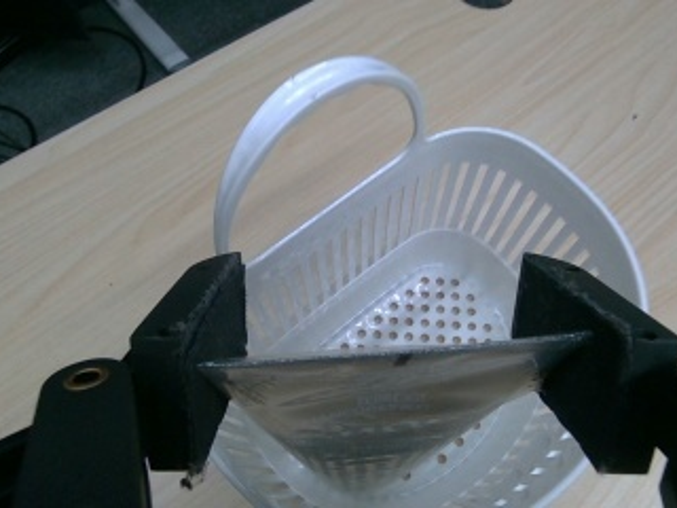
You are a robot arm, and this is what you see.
Input: How far is the basket seen at (536, 174) from the surface at (654, 354)? A rough figure will do.
Output: 13 cm.
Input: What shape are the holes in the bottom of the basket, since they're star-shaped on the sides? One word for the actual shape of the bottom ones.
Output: Round
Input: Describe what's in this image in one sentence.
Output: A black gripper holds a shiny, translucent or silvery packet-like item over a white basket with a looped handle on a light wood-look surface.
Input: Who's closer to the camera, the basket seen at (536, 174) or the surface at (345, 24)?
Output: The basket seen at (536, 174).
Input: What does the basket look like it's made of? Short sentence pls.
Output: It looks like it's made of plastic.
